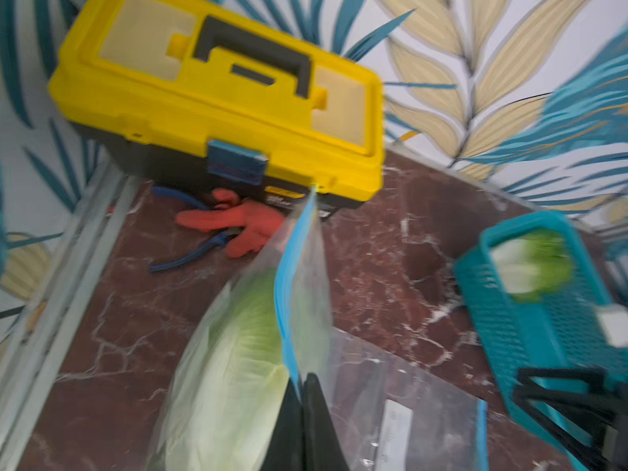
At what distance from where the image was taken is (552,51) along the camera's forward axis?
0.42 m

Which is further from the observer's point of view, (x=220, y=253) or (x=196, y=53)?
(x=220, y=253)

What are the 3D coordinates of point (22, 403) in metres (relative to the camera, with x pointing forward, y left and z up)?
(0.283, 0.331, -0.178)

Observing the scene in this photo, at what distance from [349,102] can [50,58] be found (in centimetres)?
33.8

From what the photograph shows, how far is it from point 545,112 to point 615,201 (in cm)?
40.6

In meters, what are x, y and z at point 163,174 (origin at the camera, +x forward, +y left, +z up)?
(0.349, 0.205, 0.077)

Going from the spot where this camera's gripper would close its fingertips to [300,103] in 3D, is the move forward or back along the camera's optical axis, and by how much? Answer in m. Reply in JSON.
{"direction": "forward", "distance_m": 0.207}

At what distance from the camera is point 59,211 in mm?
352

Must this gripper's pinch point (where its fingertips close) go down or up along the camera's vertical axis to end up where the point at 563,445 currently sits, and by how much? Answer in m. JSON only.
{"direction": "down", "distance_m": 0.136}

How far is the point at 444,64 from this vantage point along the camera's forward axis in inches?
17.78

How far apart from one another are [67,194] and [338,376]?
1.538 ft

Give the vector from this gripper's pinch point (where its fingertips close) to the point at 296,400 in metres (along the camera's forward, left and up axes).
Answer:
(-0.017, 0.001, 0.004)

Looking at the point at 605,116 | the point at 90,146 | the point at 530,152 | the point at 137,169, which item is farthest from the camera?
the point at 530,152

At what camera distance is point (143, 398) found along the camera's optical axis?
31.5cm

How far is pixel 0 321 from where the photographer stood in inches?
11.82

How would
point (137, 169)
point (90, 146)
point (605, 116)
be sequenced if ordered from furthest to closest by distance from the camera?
point (605, 116) → point (90, 146) → point (137, 169)

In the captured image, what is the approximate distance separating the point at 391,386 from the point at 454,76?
50.3 centimetres

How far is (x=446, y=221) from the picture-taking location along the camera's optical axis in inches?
22.94

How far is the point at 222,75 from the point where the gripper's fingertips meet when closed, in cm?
29.3

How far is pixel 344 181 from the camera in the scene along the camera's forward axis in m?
0.32

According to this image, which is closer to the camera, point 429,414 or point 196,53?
point 196,53

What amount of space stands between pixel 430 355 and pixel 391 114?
44.2cm

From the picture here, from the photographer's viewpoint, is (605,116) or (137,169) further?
(605,116)

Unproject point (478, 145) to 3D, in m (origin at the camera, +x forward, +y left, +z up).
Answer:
(0.596, -0.361, 0.185)

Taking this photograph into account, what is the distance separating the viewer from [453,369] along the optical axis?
48.4cm

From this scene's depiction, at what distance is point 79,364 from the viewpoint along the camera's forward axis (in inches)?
11.93

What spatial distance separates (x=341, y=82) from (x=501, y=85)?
1.082 feet
